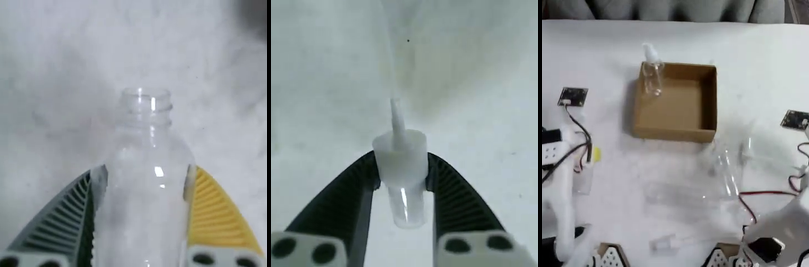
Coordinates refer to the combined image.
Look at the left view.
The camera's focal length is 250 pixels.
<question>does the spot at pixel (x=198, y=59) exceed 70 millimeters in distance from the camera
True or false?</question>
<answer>True.</answer>
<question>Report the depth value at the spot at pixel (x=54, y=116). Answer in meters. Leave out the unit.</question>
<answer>0.159</answer>
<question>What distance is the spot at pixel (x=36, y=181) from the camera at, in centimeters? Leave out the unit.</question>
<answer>16.8</answer>
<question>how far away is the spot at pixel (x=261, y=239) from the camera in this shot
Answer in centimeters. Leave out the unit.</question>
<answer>16.6</answer>
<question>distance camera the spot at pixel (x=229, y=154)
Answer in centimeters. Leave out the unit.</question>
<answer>15.7</answer>
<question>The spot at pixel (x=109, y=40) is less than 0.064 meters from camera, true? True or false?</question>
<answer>False.</answer>
